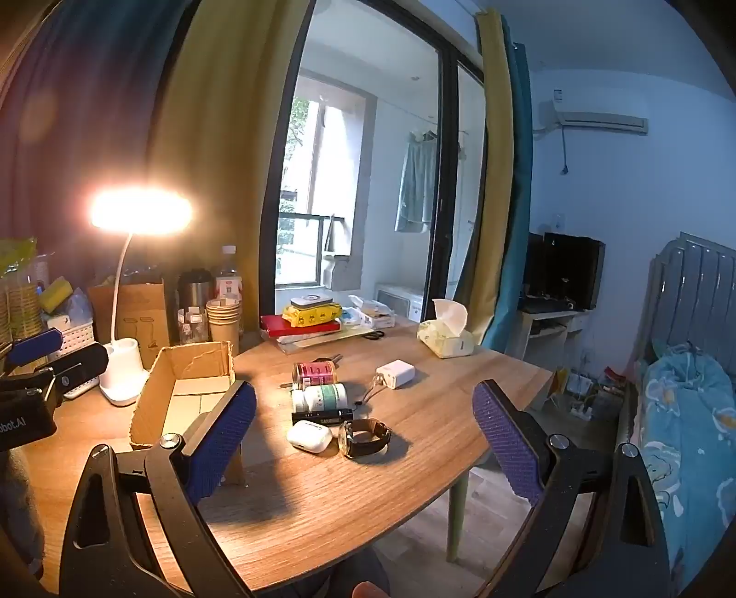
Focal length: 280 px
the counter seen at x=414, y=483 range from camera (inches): 10.7
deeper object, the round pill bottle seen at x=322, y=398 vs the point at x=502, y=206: point at x=502, y=206
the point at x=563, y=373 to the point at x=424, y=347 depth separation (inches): 38.7
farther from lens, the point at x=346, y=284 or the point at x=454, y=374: point at x=346, y=284
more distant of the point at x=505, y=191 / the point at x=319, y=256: point at x=319, y=256
